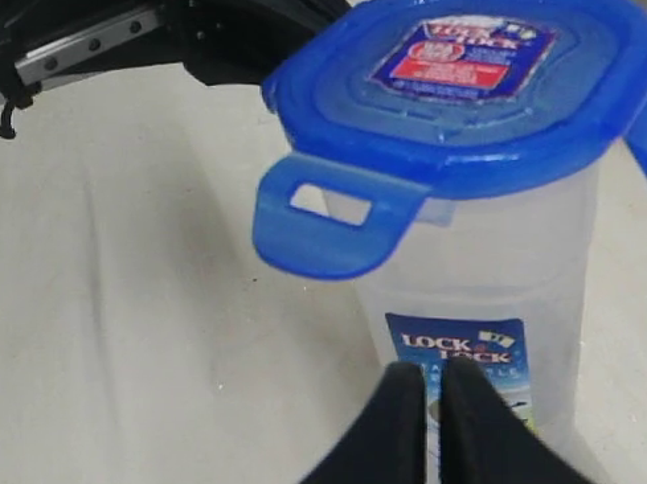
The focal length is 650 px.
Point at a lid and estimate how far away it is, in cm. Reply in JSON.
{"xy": [478, 86], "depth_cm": 14.6}
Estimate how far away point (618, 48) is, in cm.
14.9
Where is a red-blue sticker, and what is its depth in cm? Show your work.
Location: (457, 57)
Edge pixels: (394, 52), (537, 63)
Size in the image = √((537 − 394)² + (63 − 52)²) = 143 px
Physical size ≈ 3.6 cm
Distance from the camera = focal length × physical size ÷ size in the image = 650 × 3.6 ÷ 143 = 16.4 cm
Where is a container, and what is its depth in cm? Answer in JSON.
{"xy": [451, 115], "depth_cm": 13.9}
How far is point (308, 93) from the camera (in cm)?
15.4
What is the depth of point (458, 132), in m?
0.13
